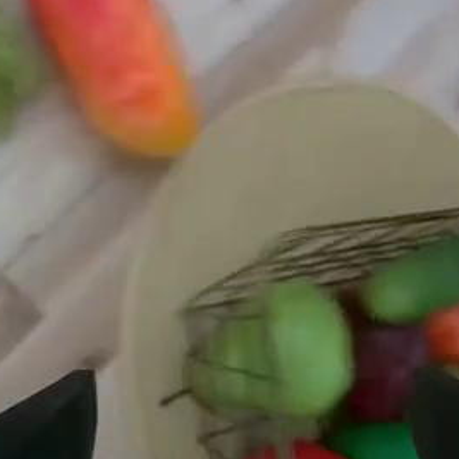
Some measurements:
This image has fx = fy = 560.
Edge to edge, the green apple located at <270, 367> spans 7.9 centimeters.
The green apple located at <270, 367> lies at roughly 29.0 centimeters from the camera.
